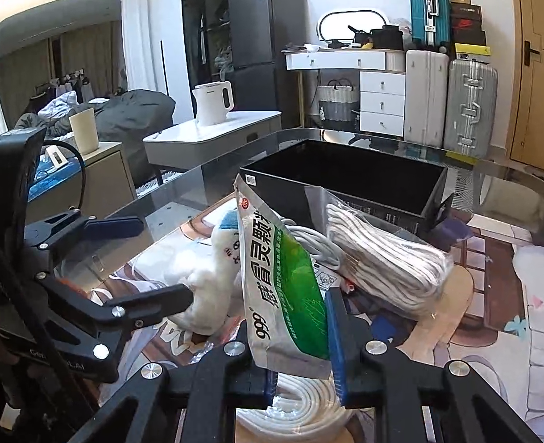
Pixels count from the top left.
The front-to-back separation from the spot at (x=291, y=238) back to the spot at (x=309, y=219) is 12.0 cm.
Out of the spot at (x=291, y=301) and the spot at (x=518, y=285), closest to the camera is the spot at (x=291, y=301).
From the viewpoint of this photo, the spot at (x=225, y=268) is 18.8 cm away.
